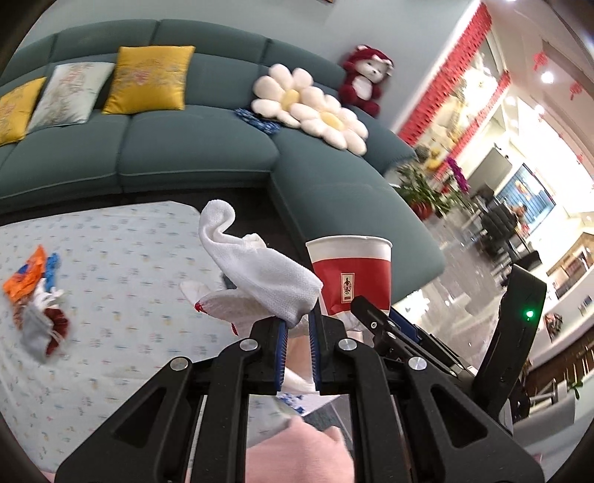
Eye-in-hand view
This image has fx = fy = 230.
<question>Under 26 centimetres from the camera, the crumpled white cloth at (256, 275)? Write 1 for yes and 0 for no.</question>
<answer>1</answer>
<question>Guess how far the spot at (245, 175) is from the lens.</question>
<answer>96 centimetres</answer>
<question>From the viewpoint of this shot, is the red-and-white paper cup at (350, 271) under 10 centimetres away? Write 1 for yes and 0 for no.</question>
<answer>0</answer>
